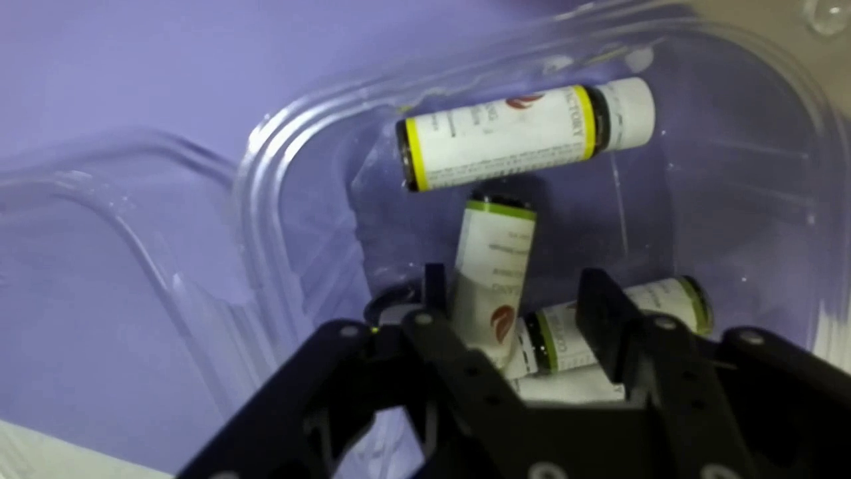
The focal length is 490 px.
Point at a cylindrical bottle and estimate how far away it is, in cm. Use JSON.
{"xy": [542, 130], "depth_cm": 14.7}
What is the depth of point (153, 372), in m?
0.197
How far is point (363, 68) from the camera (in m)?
0.159
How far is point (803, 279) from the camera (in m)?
0.198
